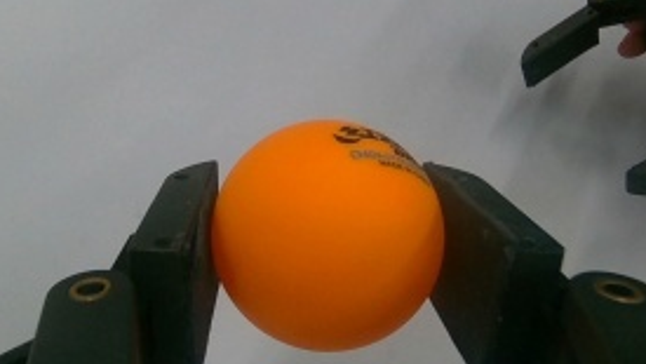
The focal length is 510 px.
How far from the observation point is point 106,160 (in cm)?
21.4

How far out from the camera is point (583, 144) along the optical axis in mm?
298

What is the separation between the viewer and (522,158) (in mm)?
280

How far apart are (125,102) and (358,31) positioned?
14.0 cm

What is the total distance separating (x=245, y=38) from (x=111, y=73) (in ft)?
0.244

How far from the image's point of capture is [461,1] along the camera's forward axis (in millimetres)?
340

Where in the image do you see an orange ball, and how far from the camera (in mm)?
[330,233], 78 mm

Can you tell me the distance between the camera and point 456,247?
0.091 m

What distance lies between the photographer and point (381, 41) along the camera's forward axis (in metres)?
0.302

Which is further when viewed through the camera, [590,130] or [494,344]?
[590,130]

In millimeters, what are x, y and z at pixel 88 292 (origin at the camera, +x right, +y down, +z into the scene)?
(-33, 16, 68)

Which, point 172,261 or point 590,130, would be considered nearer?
point 172,261

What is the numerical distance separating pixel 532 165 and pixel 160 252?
24.7 cm

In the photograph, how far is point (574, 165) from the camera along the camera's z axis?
0.287 m

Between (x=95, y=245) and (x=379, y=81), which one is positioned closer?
(x=95, y=245)

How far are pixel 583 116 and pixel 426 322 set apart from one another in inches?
6.73

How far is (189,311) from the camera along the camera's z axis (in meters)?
0.074

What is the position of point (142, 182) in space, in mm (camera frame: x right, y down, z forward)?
(-78, 0, 213)
